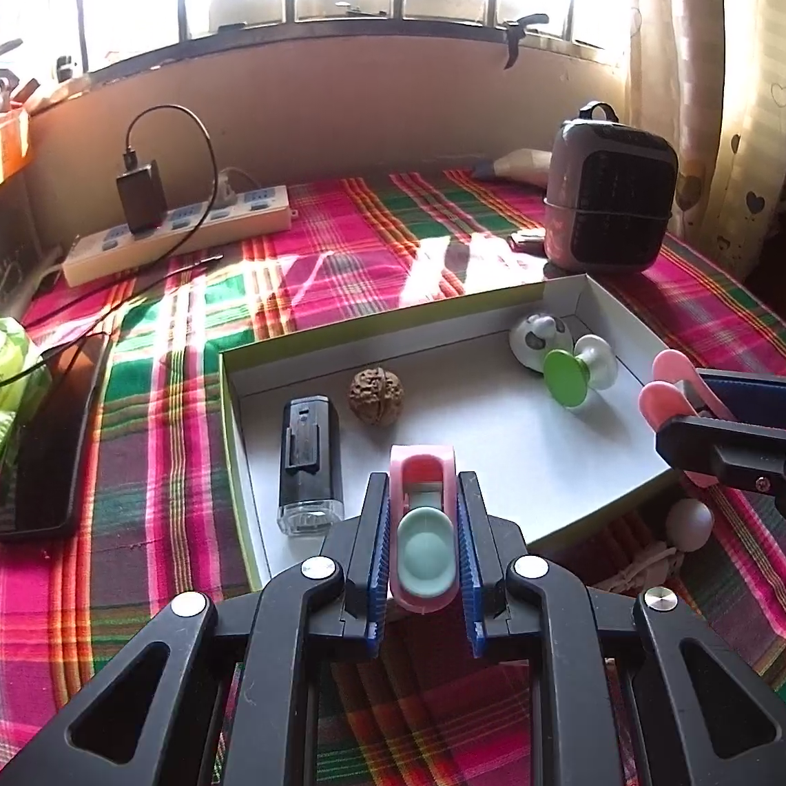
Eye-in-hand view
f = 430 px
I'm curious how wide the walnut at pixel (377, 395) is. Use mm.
27
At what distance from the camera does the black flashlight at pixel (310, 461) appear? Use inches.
6.8
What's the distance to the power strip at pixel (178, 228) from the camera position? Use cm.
34.3
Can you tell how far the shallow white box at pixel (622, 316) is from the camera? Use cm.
24.9
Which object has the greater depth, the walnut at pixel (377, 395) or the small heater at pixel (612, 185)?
small heater
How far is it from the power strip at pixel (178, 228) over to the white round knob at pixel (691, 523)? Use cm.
45.4
